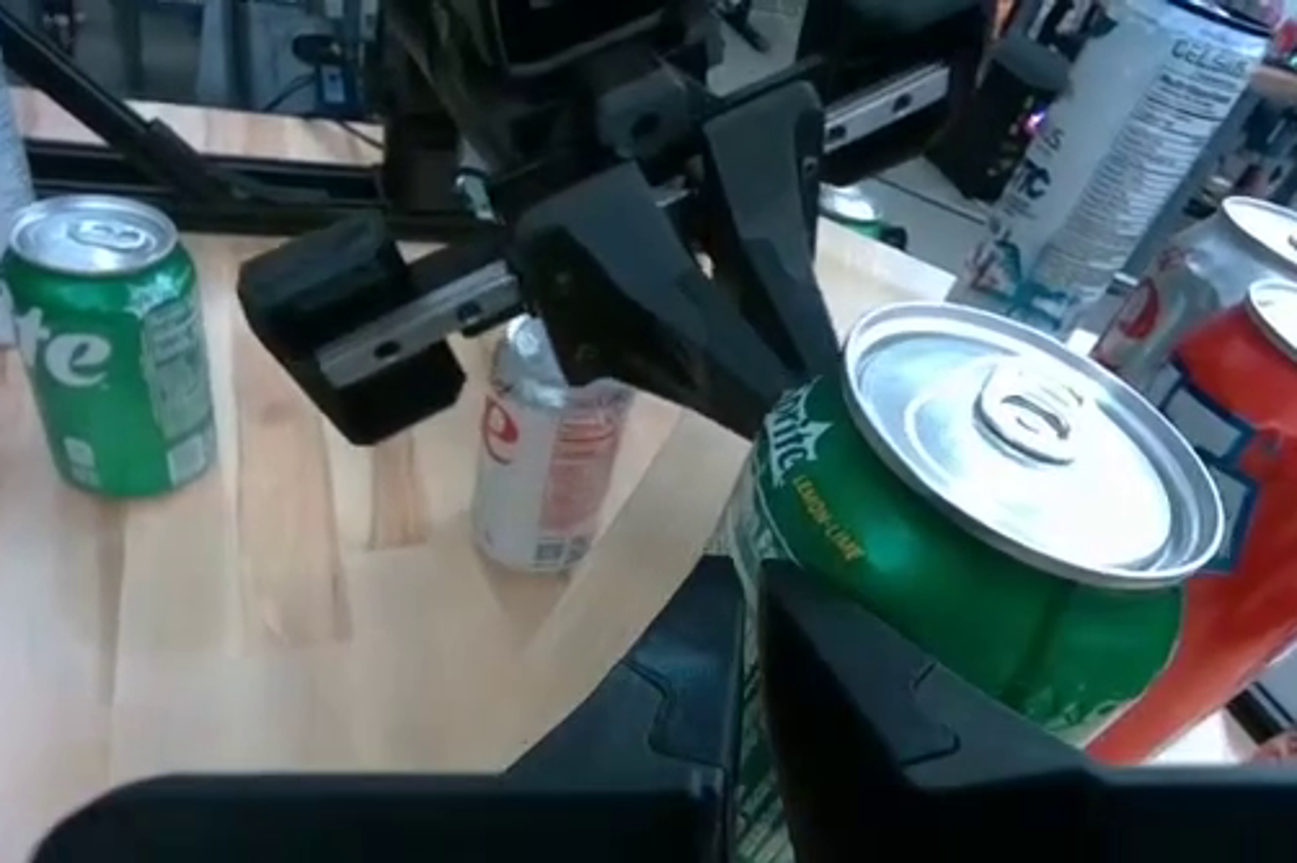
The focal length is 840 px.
To place the Diet Coke can @ column 551, row 425 at the green can @ column 99, row 267, which direction across the image would it travel, left or right? left
Relative to where the Diet Coke can @ column 551, row 425 is in the frame, is the green can @ column 99, row 267 up or down? up
